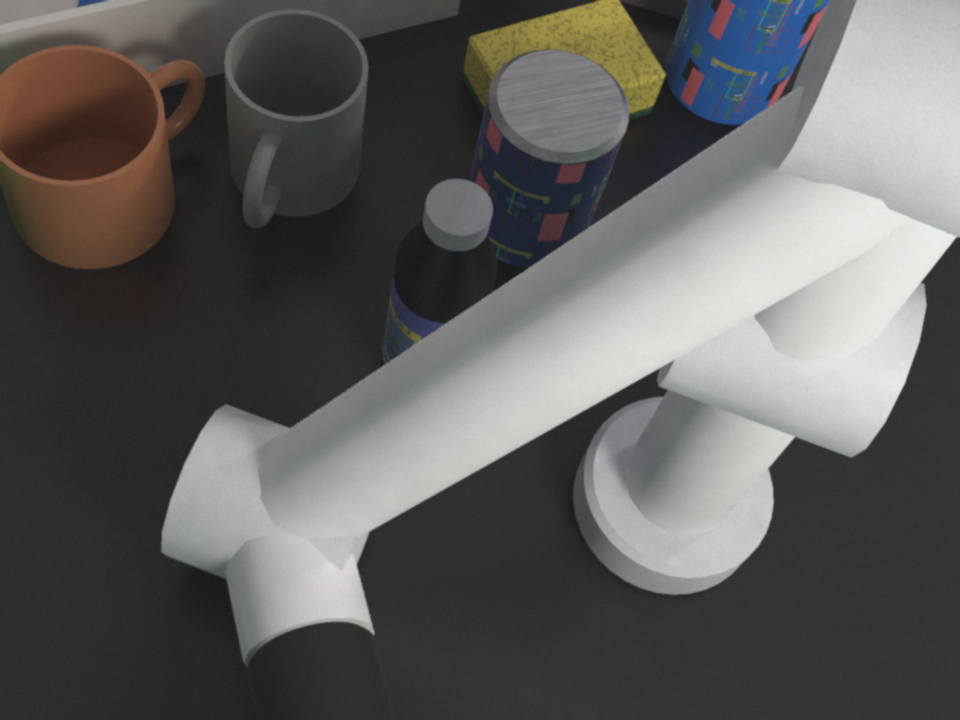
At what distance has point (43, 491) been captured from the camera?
65.6cm

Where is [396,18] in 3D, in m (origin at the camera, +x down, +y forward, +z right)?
(-0.212, 0.814, -0.052)

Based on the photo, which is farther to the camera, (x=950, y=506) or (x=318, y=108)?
(x=318, y=108)

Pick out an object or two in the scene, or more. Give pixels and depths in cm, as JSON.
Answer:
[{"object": "bottle", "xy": [440, 265], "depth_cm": 59.6}]

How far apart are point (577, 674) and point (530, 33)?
379 millimetres

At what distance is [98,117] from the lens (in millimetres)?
737

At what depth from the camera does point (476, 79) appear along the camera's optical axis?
79.2 centimetres

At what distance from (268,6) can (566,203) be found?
8.51 inches

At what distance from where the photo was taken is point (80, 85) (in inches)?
28.02

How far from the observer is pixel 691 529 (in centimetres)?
64.7

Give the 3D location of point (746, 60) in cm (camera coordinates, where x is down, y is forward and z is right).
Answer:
(-17.5, 76.6, 15.6)

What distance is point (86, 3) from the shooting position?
79.6cm

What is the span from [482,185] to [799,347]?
269 mm

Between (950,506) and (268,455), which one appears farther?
(950,506)

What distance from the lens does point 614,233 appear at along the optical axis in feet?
1.511

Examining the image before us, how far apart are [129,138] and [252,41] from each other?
3.85 inches

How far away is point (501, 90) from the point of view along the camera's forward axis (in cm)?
67.2
